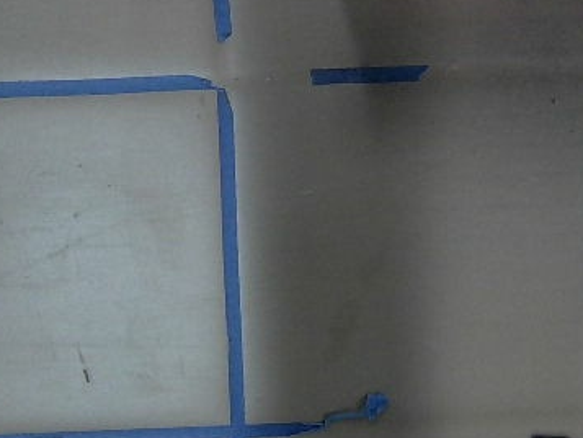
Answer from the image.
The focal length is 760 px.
1. How far does the camera sit from the spot at pixel 234,25, in cm?
~48.3 cm
2. How long would a straight line from the spot at pixel 227,188 to the spot at pixel 258,330 be, in cm?
~10.1 cm
3. If I'm looking through this camera, how far away is the spot at pixel 288,280, in cm?
~51.5 cm
4. Find the distance between the spot at pixel 425,51 and the camera. Report lengths in cm.
~49.3 cm
5. how far between the spot at pixel 234,25 and the spot at pixel 358,182
Report lengths in cm.
~13.2 cm
6. The spot at pixel 222,193 closer than 36 cm to the lens?
Nope
